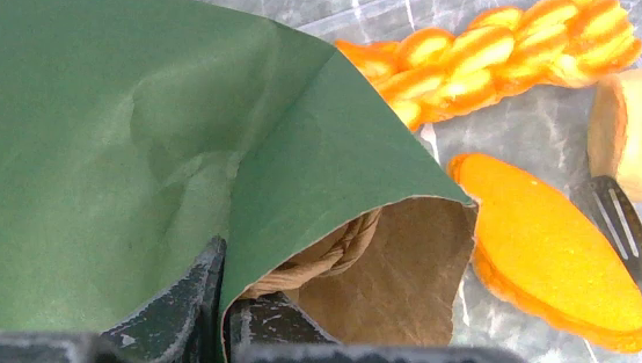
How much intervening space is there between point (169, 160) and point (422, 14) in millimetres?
232

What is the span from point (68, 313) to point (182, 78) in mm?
124

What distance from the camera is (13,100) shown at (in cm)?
25.2

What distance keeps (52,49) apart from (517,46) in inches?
11.50

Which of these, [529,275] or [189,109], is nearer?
[189,109]

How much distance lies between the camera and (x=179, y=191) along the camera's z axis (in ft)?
0.771

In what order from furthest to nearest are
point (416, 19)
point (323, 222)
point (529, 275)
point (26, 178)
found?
1. point (416, 19)
2. point (529, 275)
3. point (26, 178)
4. point (323, 222)

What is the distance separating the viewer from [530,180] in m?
0.317

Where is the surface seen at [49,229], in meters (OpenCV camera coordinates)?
(-0.131, 0.023, 0.225)

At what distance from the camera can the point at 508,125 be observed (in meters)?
0.374

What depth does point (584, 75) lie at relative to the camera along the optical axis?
0.359m

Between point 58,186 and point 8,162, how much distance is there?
34 millimetres

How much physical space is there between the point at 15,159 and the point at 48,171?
0.072 ft

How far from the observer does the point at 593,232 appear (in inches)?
11.87

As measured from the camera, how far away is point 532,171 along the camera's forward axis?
0.371 meters

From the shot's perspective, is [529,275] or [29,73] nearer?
[29,73]

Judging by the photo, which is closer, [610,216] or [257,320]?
[257,320]

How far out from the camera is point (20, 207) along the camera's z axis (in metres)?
0.229

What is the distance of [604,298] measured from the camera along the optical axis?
11.24 inches

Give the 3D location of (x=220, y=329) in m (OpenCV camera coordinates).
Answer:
(-0.020, 0.029, 0.095)

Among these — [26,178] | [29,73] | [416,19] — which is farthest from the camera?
[416,19]

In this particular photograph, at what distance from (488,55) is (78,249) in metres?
0.277

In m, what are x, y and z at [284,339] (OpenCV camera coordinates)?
(-0.006, 0.025, 0.078)
